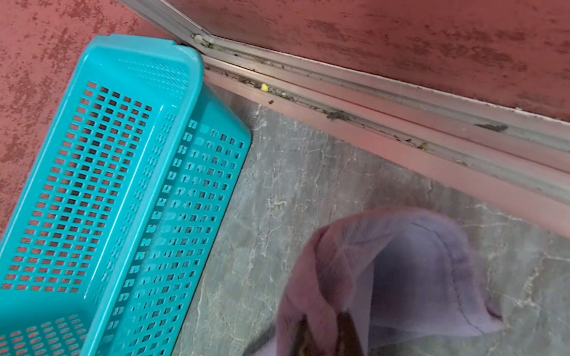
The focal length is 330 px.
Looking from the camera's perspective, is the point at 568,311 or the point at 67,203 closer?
the point at 568,311

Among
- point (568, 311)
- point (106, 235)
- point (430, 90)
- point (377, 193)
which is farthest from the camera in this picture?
point (106, 235)

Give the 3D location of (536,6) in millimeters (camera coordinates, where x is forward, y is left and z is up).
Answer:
(133, -116, 74)

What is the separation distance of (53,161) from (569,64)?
0.51 m

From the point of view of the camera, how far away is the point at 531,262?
0.601 feet

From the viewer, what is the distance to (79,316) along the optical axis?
1.524ft

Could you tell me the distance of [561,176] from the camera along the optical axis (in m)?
0.20

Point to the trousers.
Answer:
(403, 270)

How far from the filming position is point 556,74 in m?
0.17

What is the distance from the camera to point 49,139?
0.42 meters

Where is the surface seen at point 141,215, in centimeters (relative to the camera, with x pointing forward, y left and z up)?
(26.0, 10.6, -2.5)

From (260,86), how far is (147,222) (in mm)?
213

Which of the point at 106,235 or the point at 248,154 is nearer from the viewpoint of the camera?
the point at 248,154

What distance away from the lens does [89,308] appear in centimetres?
47.4

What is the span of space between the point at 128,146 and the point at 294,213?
11.26 inches

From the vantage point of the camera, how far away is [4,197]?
0.49 meters

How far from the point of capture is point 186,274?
0.33 m

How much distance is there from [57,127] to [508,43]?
471 millimetres
